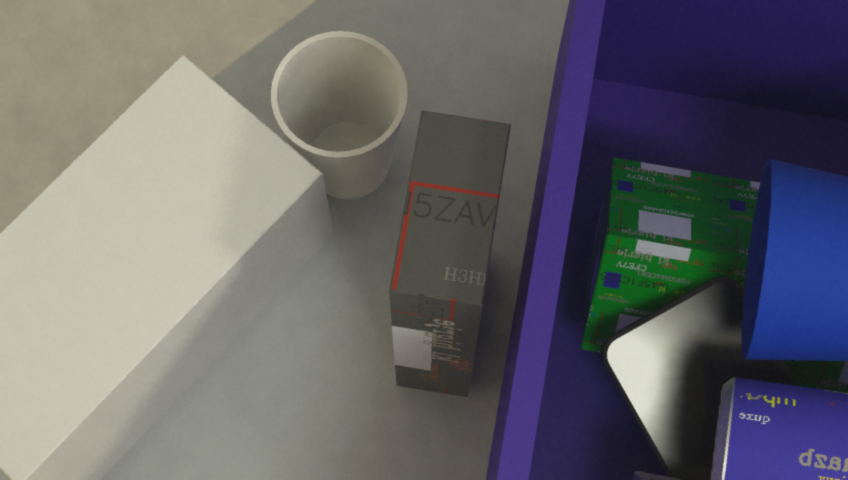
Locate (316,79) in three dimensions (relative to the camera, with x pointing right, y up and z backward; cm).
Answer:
(-5.6, 8.4, -76.3)

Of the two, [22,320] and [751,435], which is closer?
[751,435]

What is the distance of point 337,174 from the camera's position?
0.748 metres

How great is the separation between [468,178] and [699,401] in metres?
0.174

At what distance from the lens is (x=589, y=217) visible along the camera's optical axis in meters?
0.796

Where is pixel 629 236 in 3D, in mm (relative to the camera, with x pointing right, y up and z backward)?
(98, 2, -690)

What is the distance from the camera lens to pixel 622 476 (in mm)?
754

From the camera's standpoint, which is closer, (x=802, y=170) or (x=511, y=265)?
(x=802, y=170)

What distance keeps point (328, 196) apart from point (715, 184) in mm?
212

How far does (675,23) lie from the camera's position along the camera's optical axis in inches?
29.13

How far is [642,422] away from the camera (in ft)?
2.268

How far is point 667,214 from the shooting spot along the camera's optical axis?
0.708 m

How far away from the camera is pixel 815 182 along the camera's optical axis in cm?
61.6

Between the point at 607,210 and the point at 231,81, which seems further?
the point at 231,81

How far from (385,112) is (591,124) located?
0.392ft

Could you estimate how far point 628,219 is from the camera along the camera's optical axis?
2.300 ft

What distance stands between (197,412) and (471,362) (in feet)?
0.545

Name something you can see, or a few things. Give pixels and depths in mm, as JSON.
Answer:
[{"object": "box", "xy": [445, 250], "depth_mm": 595}]
